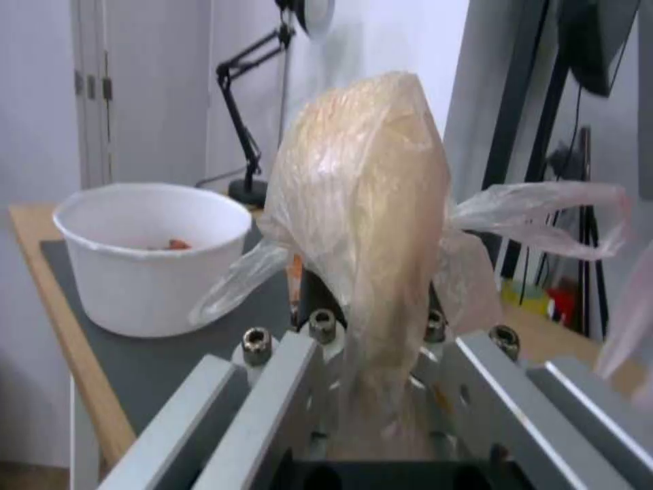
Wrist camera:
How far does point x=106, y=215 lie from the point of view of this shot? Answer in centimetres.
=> It's about 47.3 centimetres away.
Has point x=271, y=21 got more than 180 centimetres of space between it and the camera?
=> no
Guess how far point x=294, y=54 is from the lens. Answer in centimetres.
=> About 103.2 centimetres.
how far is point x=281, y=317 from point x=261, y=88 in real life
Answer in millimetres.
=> ~762 millimetres
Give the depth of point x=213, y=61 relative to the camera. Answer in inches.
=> It's 48.0 inches away.
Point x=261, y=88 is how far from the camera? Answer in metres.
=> Roughly 1.077 metres.
